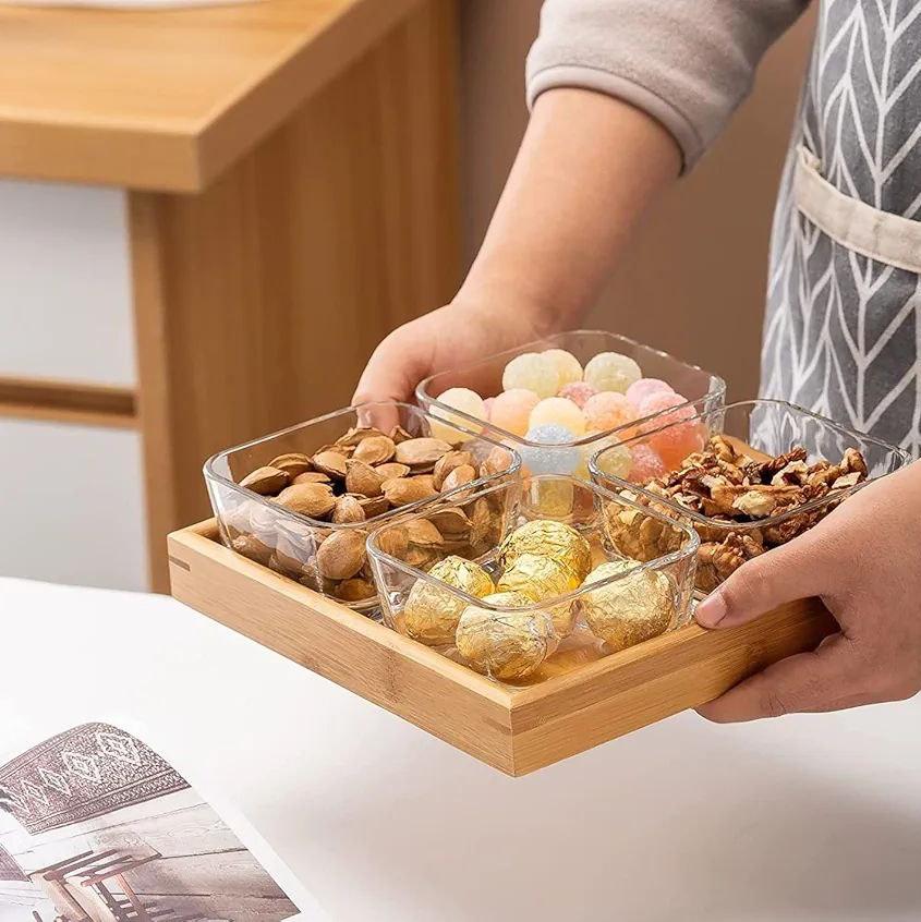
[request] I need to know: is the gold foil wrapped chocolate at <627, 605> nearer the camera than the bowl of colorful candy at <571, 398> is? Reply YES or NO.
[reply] YES
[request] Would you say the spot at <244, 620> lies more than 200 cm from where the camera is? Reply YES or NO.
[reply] NO
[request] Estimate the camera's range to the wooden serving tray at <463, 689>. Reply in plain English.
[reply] The camera sees the wooden serving tray at <463, 689> at a depth of 83.0 cm.
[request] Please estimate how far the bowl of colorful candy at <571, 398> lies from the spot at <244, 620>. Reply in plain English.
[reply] Straight-line distance, the bowl of colorful candy at <571, 398> to the spot at <244, 620>: 18.2 cm.
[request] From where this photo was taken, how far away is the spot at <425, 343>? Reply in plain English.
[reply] The camera sees the spot at <425, 343> at a depth of 107.6 cm.
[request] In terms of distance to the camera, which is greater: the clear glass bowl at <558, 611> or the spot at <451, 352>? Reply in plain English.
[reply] Of the clear glass bowl at <558, 611> and the spot at <451, 352>, the one with the larger depth is the spot at <451, 352>.
